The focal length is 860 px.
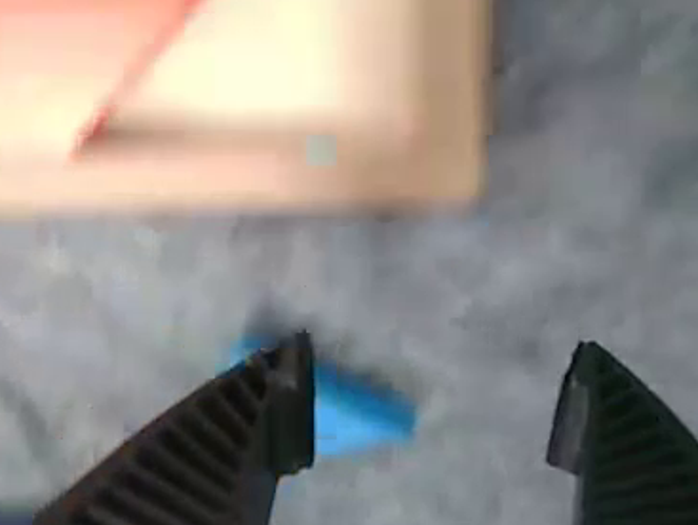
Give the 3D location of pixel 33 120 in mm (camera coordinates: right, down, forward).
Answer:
(-49, -22, 135)

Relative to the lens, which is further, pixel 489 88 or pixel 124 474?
pixel 489 88

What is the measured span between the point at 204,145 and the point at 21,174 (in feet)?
0.101

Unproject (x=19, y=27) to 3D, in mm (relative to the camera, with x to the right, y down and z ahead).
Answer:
(-49, -35, 127)

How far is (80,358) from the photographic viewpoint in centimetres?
16.3

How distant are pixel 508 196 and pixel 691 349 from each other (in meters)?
0.044

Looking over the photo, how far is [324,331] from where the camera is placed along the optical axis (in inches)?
6.18

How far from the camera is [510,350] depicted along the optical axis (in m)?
0.156

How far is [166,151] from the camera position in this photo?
0.136m

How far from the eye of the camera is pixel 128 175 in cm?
13.7

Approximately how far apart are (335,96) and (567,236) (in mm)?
46

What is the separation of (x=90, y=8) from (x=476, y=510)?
11.8cm

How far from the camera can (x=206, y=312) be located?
0.157m

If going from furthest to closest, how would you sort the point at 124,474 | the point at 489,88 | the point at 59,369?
the point at 59,369 > the point at 489,88 > the point at 124,474

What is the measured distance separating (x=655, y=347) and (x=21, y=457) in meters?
0.123

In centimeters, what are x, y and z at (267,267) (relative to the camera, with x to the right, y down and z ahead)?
(-1.4, 0.1, 15.2)

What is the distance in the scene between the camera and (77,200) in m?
0.141

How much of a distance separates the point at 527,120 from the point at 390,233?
0.030 meters

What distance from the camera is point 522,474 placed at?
170mm

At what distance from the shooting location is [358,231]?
147 millimetres

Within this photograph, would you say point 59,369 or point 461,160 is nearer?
point 461,160

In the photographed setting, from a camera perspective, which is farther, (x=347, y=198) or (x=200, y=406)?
(x=347, y=198)

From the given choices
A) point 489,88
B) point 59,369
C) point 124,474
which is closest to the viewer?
point 124,474
